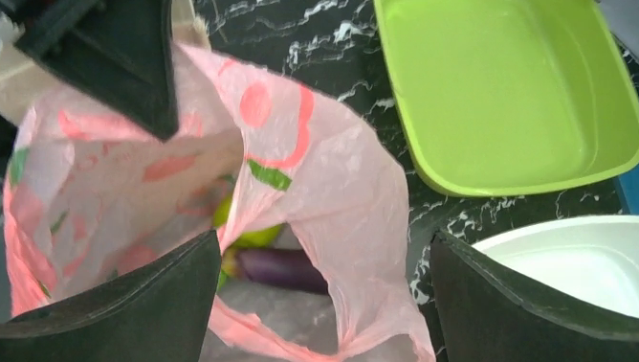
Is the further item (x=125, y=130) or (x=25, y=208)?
(x=125, y=130)

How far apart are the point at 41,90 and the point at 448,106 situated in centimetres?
44.7

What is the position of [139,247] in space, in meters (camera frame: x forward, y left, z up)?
(0.444, 0.192, -0.071)

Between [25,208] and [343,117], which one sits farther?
[343,117]

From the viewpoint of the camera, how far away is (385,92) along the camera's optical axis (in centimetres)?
55.3

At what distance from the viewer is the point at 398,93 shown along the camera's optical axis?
0.459 metres

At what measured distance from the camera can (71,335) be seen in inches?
2.48

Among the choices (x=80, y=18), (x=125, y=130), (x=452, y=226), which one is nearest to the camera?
(x=80, y=18)

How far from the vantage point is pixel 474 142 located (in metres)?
0.527

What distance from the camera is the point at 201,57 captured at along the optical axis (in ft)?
0.733

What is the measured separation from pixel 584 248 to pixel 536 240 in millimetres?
89

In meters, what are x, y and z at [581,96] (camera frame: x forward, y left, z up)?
(0.534, -0.344, 0.111)

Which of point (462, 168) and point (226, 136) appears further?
point (462, 168)

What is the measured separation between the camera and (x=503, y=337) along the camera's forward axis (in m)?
0.084

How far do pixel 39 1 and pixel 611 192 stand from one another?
0.600 meters

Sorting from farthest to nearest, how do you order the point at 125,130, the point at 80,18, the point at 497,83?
the point at 497,83
the point at 125,130
the point at 80,18

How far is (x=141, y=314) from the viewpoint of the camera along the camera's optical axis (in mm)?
86

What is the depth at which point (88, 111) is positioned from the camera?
0.723 feet

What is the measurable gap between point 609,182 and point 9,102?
2.043ft

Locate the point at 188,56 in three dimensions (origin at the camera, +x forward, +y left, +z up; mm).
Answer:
(222, 69, 66)

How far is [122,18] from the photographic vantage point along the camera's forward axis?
0.196 m

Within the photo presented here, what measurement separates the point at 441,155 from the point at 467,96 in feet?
0.320

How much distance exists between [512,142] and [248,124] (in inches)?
16.33
